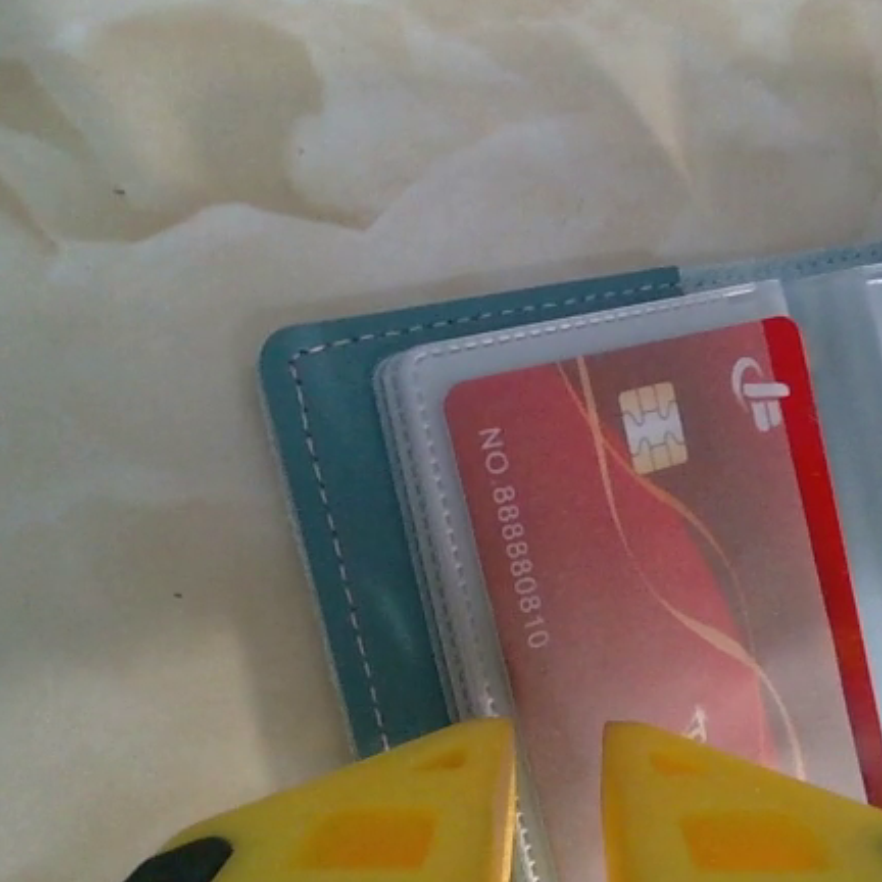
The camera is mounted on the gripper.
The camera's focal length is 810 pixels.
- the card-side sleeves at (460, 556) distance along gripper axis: 1.1 cm
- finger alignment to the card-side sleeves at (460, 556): left: 1.2 cm / up: 2.1 cm
